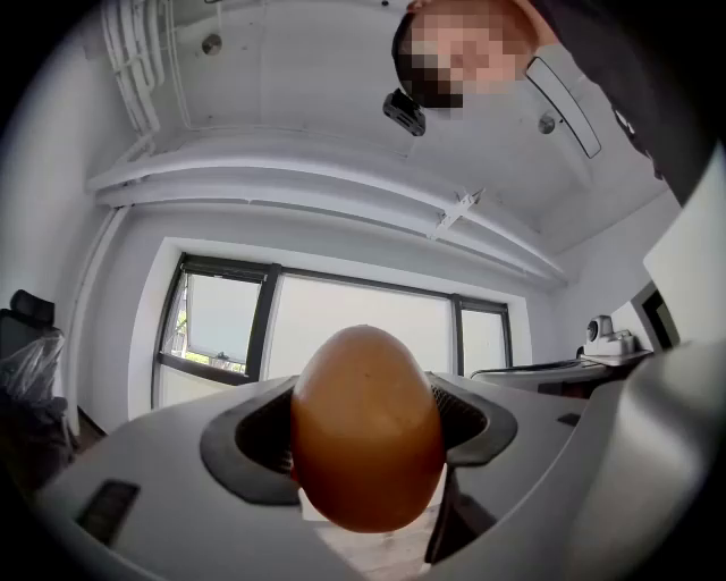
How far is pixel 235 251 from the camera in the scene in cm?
102.4

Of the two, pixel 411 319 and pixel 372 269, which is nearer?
pixel 372 269

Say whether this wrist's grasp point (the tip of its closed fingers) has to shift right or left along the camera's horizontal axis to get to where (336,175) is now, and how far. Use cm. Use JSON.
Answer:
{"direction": "left", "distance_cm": 13.1}

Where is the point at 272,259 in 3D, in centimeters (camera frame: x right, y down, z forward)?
(-63.6, -23.2, 112.7)

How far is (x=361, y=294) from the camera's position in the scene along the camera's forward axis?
1.409m

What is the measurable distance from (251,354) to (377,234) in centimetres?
120.6

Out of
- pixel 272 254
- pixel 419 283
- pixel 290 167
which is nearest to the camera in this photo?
pixel 290 167

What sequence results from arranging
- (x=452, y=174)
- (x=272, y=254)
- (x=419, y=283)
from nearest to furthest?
(x=452, y=174)
(x=272, y=254)
(x=419, y=283)

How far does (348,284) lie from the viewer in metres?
1.364

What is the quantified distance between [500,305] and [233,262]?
106.69 inches

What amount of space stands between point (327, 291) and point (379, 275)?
43.2 cm

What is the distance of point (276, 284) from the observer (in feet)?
3.888

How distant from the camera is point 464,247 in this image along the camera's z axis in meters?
1.219

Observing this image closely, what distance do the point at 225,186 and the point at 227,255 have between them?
0.563 metres

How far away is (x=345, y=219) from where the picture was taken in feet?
3.513

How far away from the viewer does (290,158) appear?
2.049 ft

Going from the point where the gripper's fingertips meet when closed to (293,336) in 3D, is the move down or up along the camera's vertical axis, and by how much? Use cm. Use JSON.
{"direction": "down", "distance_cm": 27.5}

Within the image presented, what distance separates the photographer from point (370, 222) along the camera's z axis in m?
1.087

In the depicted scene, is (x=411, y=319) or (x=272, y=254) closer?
(x=272, y=254)

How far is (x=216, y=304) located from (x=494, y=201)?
2252 millimetres

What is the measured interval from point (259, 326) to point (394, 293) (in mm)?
1097

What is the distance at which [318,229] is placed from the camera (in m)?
1.093

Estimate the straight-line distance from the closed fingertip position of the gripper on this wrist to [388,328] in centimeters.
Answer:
131.4

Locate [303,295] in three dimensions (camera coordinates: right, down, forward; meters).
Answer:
(-0.456, 0.030, 1.288)

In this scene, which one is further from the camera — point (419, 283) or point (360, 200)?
point (419, 283)

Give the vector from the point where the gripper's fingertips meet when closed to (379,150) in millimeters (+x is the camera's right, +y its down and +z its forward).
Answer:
(79, -769, 608)

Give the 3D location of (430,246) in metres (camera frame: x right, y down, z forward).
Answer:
(0.532, -0.352, 1.260)
